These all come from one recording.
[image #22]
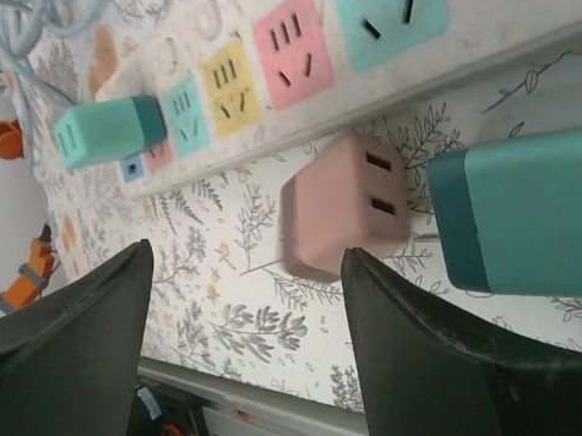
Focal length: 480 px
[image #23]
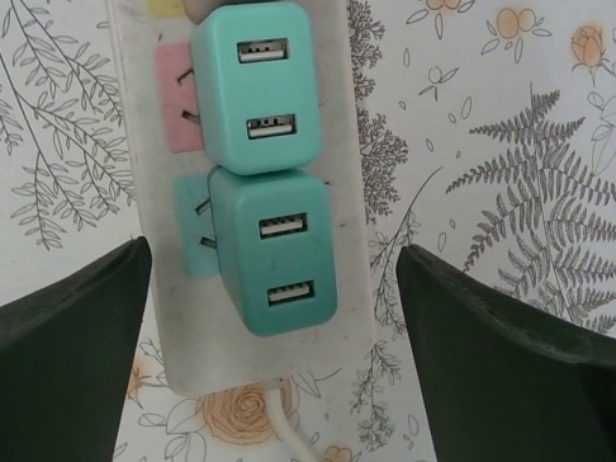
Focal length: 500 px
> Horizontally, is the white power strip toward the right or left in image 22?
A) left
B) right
B
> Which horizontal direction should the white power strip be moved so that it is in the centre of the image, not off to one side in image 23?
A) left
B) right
B
